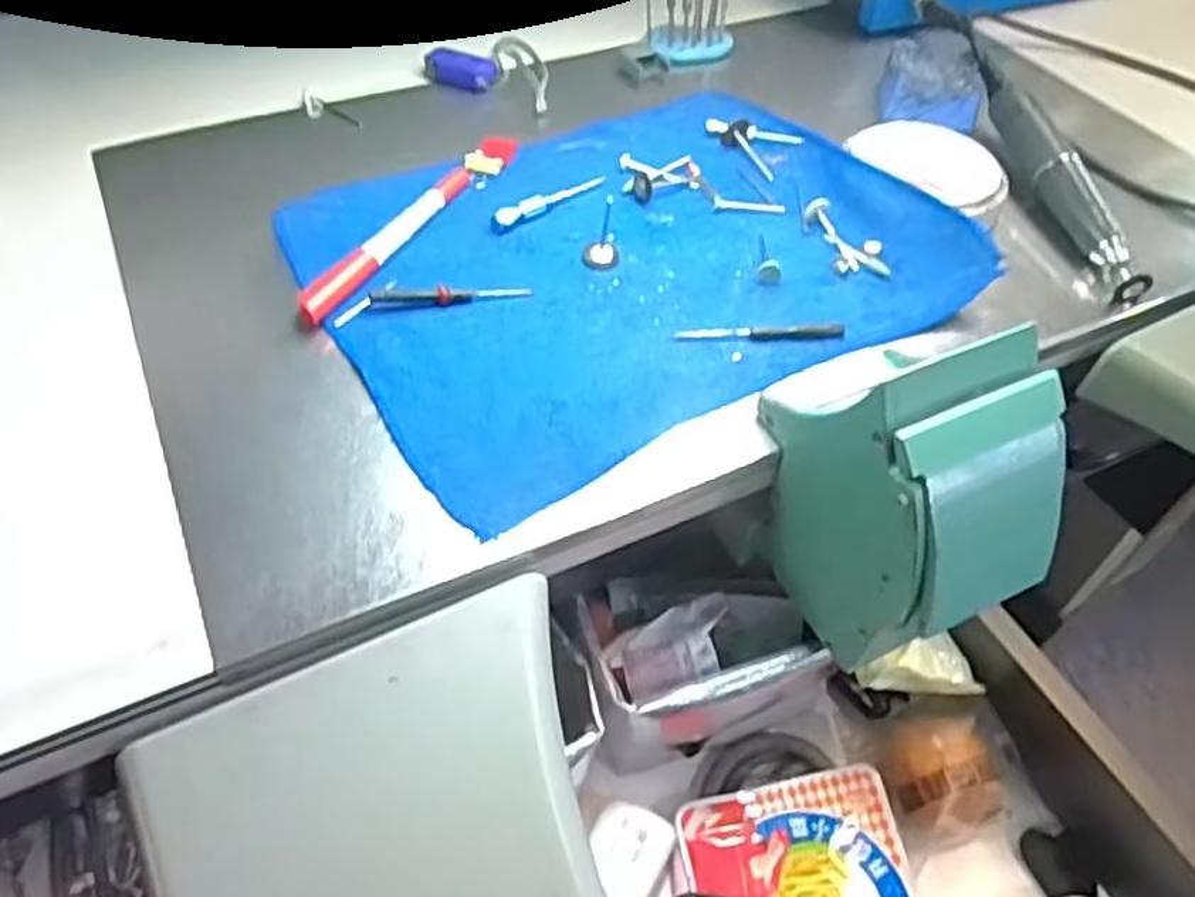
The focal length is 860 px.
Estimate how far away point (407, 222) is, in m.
0.451
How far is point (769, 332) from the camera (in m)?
0.409
